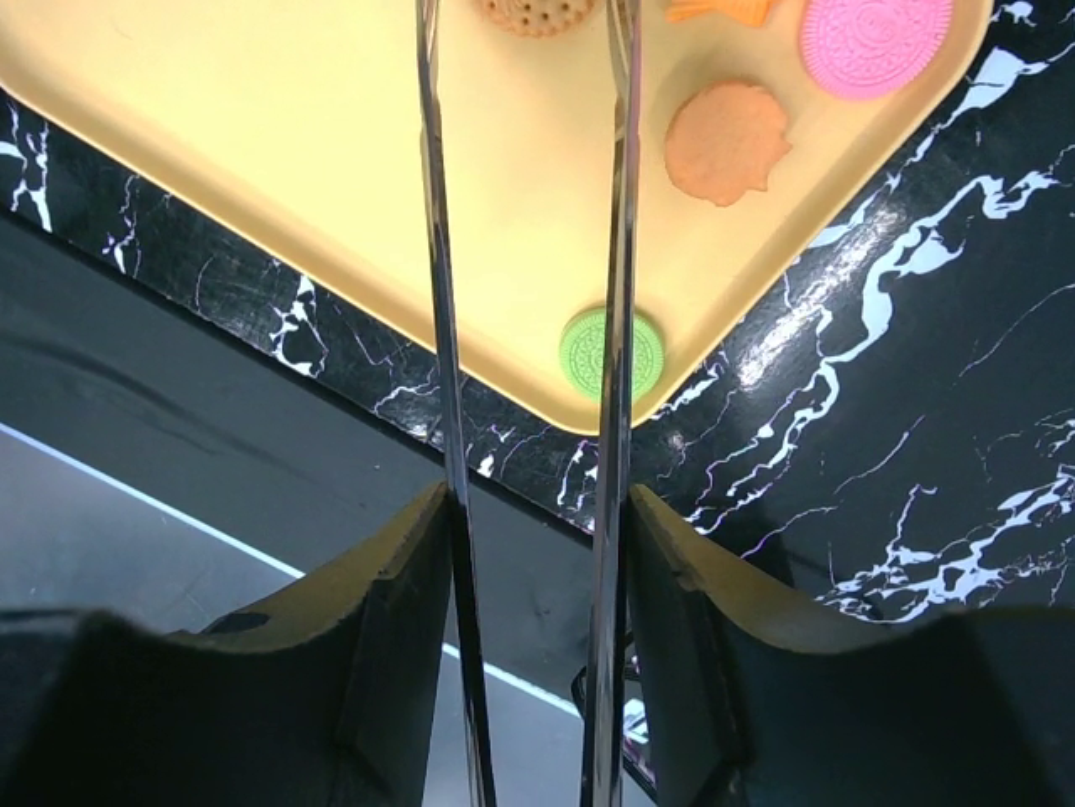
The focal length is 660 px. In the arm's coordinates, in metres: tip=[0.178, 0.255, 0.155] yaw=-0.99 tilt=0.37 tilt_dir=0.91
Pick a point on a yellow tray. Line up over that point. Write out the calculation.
Yellow tray: pixel (271, 110)
Where the gripper would land: (583, 284)
Gap right in the image: about -0.119 m
Gap up in the image: about 0.068 m
Image right, in the arm's axes = (cos(yaw), sin(yaw)) = (cos(-0.99), sin(-0.99)) = (0.549, -0.836)
Image up, in the arm's axes = (-sin(yaw), cos(yaw)) = (0.836, 0.549)
Move = gap right * image right + gap up * image up = -0.119 * (0.549, -0.836) + 0.068 * (0.836, 0.549) = (-0.008, 0.137) m
Target = tip + move = (0.178, 0.255) + (-0.008, 0.137) = (0.170, 0.392) m
Distance to move = sqrt((-0.008)^2 + 0.137^2) = 0.137 m
Lined up already (within 0.02 m)? 0.137 >= 0.02, so no
